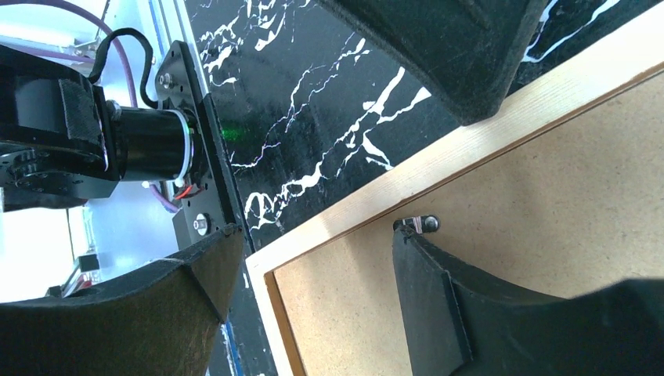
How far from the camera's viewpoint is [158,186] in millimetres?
379

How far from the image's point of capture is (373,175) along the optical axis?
0.18 m

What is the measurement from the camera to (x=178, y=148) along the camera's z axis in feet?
0.93

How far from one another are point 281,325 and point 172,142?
17.4 centimetres

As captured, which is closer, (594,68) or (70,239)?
(594,68)

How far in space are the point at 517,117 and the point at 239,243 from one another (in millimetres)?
116

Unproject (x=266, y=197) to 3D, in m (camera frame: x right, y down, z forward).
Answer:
(-0.047, 0.004, 0.241)

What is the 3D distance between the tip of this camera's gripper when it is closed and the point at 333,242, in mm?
36

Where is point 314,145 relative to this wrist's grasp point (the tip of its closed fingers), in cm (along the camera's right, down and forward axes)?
(-0.3, -4.5, 5.6)

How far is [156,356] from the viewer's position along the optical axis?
0.08 meters

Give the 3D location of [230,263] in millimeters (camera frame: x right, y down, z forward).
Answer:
(-40, 28, 131)

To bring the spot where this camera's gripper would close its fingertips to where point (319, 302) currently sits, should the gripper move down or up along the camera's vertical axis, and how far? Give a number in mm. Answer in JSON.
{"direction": "down", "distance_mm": 46}

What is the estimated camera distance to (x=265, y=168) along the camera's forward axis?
240mm

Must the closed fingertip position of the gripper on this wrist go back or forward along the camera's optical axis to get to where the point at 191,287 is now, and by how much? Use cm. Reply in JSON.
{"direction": "back", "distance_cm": 5.4}

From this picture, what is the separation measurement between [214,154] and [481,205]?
0.23 meters

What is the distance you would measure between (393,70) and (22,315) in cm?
15.8

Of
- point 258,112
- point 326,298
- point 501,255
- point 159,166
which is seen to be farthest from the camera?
point 159,166

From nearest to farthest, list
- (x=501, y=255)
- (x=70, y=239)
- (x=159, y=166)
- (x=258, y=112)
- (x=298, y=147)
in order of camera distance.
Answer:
1. (x=501, y=255)
2. (x=298, y=147)
3. (x=258, y=112)
4. (x=159, y=166)
5. (x=70, y=239)

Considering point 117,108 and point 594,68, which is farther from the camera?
point 117,108

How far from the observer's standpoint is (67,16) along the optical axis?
0.49 m

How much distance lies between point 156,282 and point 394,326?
11.4cm

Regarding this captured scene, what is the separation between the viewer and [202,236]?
30.3 centimetres

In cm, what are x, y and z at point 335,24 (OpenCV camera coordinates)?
(0.2, -9.3, 18.8)

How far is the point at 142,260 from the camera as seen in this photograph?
44.4cm

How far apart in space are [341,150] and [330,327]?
9.8 cm

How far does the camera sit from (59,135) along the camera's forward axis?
209 millimetres
